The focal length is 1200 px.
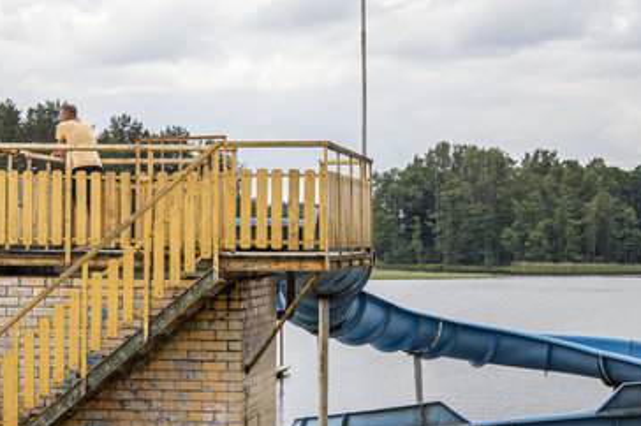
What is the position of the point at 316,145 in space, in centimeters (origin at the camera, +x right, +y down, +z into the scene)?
(-6, -84, 1505)

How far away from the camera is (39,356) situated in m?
13.9

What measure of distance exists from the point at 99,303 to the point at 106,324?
35 centimetres

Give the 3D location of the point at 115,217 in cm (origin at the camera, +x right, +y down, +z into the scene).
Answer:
(-264, 5, 1536)

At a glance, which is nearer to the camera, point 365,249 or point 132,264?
point 132,264

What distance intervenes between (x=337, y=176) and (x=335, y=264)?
3.73ft

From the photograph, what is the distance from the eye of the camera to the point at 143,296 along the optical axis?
571 inches

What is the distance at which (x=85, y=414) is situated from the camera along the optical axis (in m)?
14.7

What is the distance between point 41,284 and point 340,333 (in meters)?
7.19

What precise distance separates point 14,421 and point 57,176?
3282 mm

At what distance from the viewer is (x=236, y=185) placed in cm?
1479

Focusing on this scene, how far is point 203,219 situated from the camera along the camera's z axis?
14.5 m

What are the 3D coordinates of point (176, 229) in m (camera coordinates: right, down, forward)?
(-1.72, 0.20, 14.38)

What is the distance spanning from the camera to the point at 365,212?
56.2 ft

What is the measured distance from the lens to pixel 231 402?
14.7 metres

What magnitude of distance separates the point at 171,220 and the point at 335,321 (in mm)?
6308

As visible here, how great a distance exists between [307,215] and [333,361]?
55403 mm

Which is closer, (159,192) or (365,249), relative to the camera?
(159,192)

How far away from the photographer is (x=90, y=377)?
13858 millimetres

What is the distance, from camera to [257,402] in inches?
627
